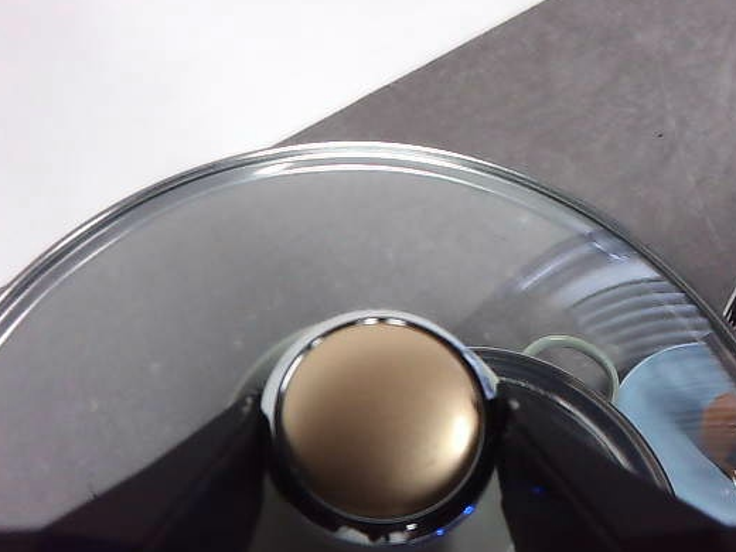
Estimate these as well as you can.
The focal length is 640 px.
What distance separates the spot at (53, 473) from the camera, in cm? The depth is 55.7 cm.
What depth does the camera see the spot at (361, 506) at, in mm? The camera is 105 mm from the spot at (361, 506).
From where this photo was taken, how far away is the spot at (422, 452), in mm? About 108 mm.
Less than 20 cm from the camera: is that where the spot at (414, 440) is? yes
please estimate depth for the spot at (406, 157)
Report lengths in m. About 0.198 m.
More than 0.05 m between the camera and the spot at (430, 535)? yes
